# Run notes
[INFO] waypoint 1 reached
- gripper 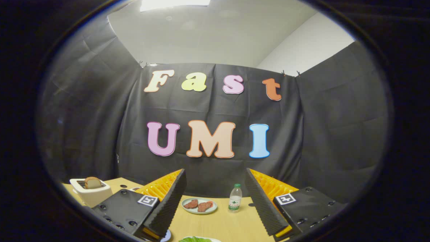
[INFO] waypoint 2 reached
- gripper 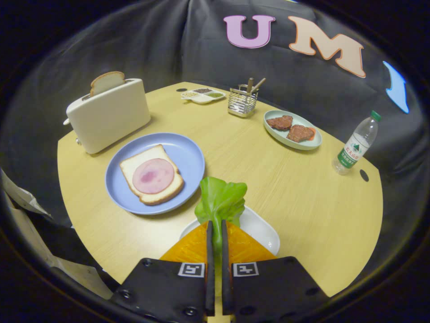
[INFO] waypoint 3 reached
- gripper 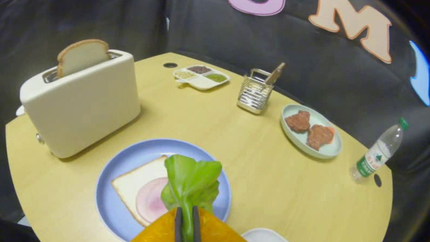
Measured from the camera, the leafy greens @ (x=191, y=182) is 143 mm away.
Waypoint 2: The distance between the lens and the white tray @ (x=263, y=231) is 212 mm.
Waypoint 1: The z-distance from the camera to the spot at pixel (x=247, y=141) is 852 mm.
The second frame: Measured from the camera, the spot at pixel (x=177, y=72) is 822 mm away.
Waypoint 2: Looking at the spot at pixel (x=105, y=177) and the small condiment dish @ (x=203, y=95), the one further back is the small condiment dish @ (x=203, y=95).
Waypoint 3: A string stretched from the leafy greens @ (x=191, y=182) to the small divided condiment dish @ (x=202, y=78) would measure 482 mm.
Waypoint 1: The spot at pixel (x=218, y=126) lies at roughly 879 mm from the camera.
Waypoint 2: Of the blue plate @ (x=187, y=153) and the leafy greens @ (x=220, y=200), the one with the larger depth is the blue plate.
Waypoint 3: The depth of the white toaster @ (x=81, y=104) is 230 mm.
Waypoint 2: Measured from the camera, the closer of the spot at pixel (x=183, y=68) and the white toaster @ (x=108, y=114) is the white toaster @ (x=108, y=114).
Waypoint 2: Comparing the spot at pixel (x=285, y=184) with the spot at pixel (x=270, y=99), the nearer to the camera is the spot at pixel (x=285, y=184).
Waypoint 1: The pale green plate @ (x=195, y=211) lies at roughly 458 mm from the camera.
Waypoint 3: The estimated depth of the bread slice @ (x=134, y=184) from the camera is 228 mm.
